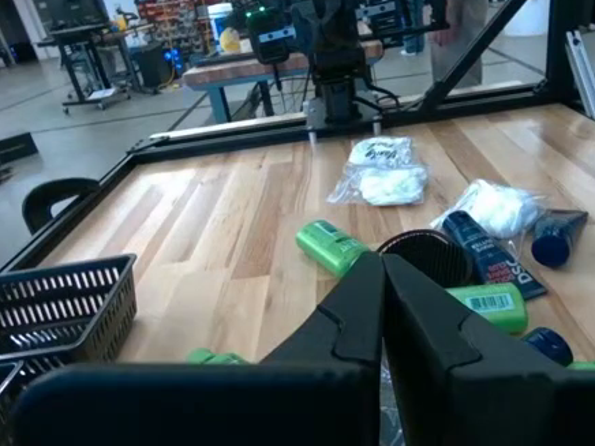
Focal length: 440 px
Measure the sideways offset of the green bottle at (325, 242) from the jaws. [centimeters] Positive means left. 2.3
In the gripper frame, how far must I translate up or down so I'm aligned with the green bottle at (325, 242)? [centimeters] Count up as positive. -11.5
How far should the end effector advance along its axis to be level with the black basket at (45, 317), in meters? 0.233
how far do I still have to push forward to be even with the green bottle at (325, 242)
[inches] 10.7
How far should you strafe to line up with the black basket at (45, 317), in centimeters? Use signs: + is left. 27.0
